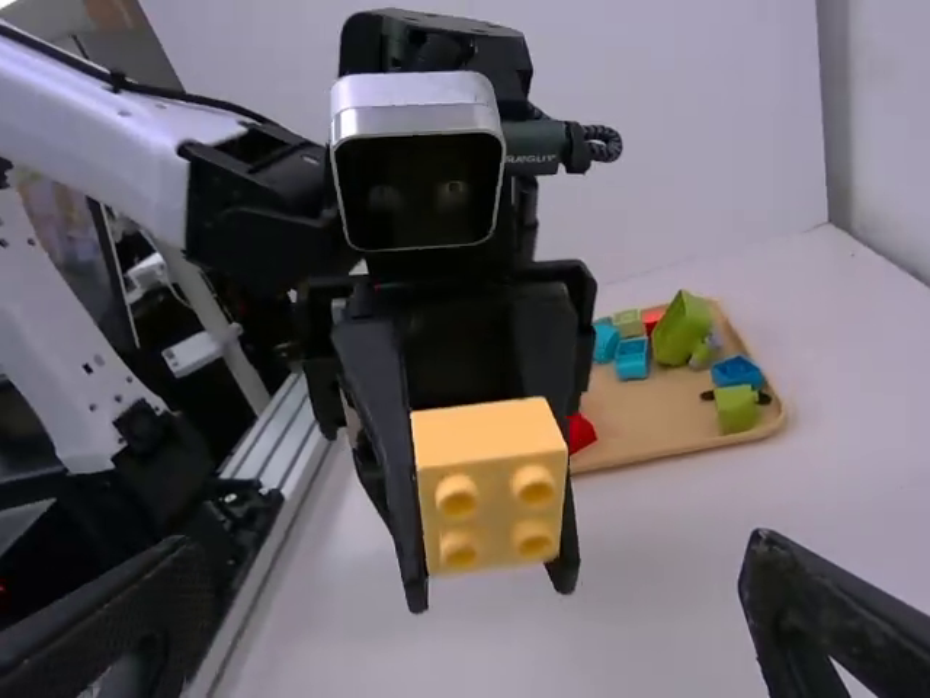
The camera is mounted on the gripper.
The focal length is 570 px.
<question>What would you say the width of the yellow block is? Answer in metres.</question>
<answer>0.031</answer>
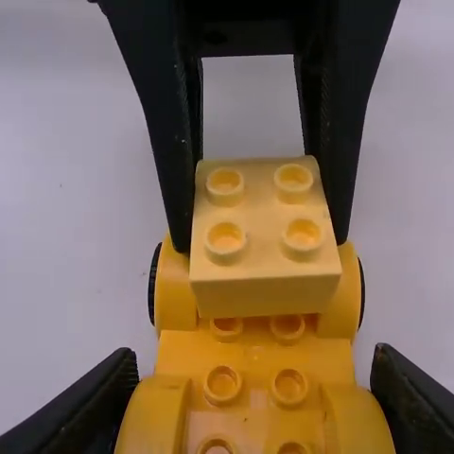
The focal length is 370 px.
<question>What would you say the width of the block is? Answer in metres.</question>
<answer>0.033</answer>
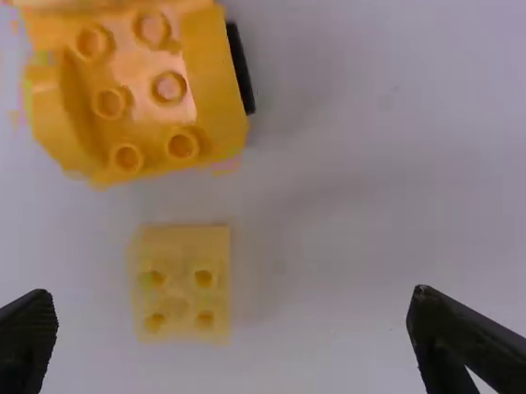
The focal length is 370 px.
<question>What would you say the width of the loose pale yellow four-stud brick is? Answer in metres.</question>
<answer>0.033</answer>
